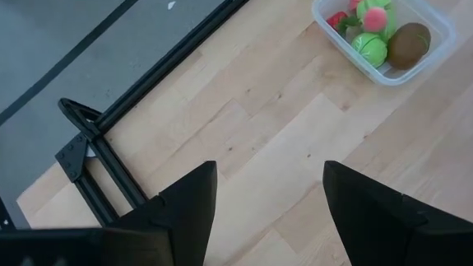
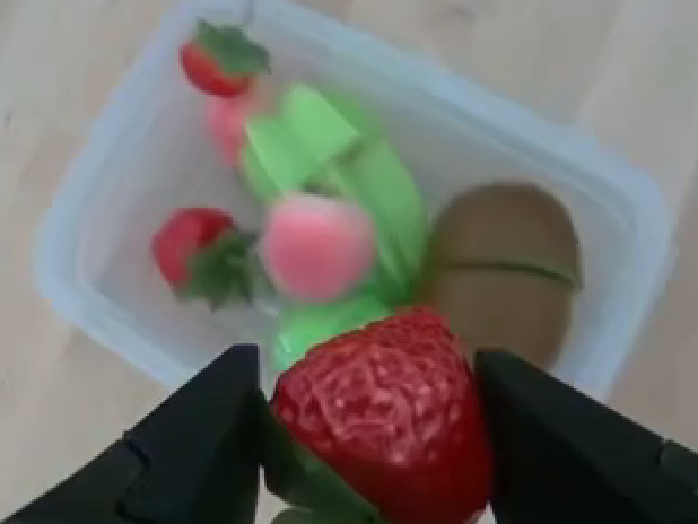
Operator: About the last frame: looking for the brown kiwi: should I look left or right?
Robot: right
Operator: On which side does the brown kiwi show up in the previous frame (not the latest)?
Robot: right
